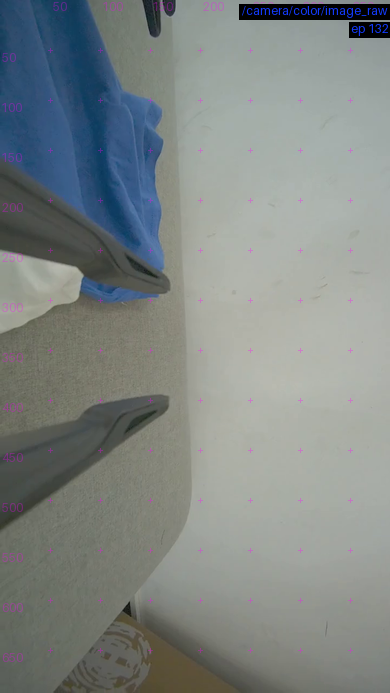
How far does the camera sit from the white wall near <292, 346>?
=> Roughly 48.3 centimetres.
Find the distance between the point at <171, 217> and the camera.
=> Roughly 41.1 centimetres.
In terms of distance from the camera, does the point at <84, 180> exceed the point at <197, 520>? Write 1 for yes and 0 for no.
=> 0
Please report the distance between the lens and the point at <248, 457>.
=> Roughly 53.8 centimetres.
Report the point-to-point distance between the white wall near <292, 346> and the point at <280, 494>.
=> Roughly 28.8 centimetres.
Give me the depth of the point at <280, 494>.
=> Roughly 50.9 centimetres.
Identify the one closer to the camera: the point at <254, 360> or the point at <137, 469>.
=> The point at <137, 469>.
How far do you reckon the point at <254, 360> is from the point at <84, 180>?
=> Roughly 39.7 centimetres.
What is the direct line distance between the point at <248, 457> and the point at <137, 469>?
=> Roughly 28.3 centimetres.
